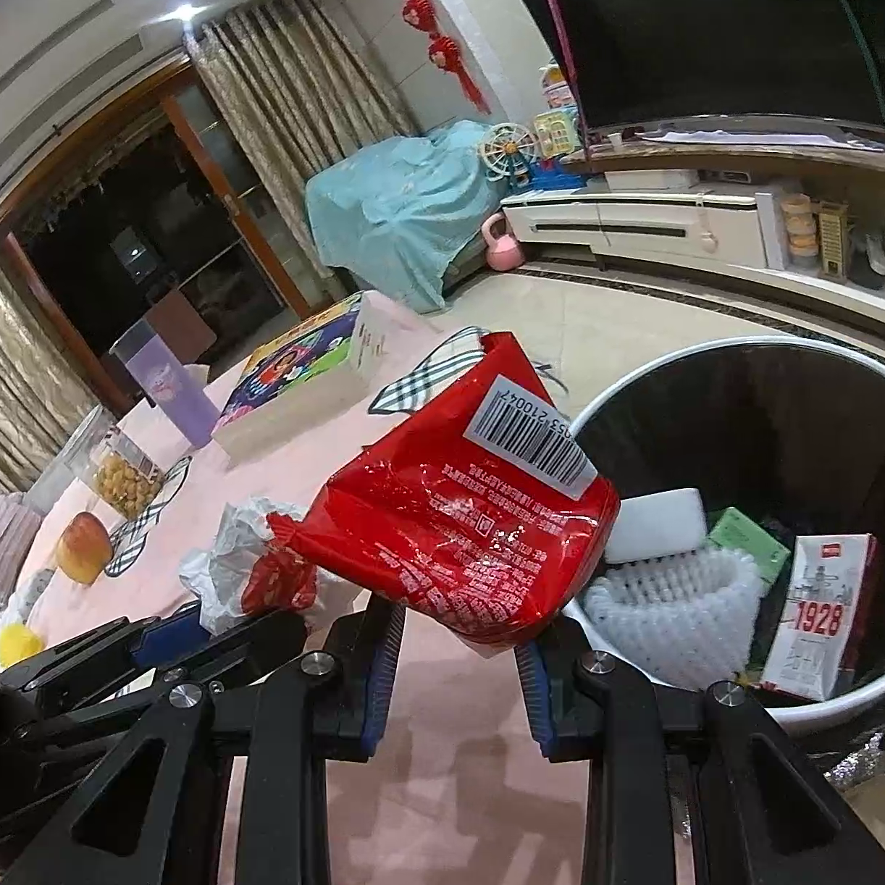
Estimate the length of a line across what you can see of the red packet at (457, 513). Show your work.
Real span ≈ 5.1 cm
Endpoints: (390, 433), (547, 621)
Span in pixels = √((547 − 390)² + (621 − 433)²) = 245 px
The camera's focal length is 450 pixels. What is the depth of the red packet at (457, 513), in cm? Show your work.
Depth = focal length × real span / span in pixels = 450 × 5.1 / 245 = 9.4 cm
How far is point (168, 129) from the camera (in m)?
2.108
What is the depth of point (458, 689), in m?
0.174
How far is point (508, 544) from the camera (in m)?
0.092
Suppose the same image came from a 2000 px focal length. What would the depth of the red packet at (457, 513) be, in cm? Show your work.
Depth = focal length × real span / span in pixels = 2000 × 5.1 / 245 = 41.6 cm
